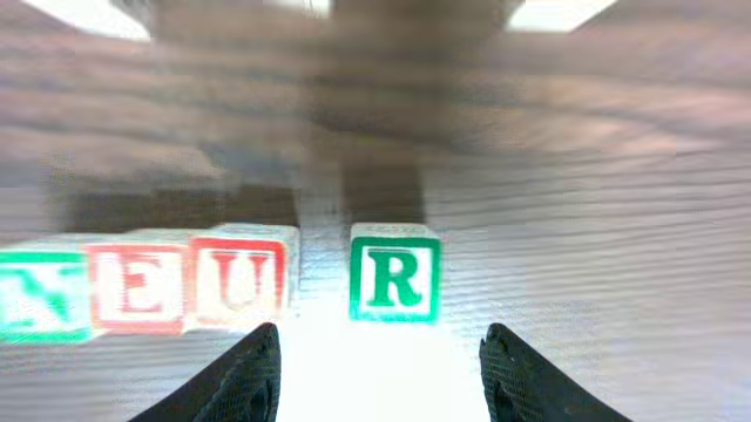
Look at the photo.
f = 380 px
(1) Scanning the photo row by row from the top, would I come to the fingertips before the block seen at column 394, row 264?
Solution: no
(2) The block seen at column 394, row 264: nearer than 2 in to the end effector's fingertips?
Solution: yes
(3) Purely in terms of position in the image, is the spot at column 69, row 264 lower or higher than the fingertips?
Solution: higher
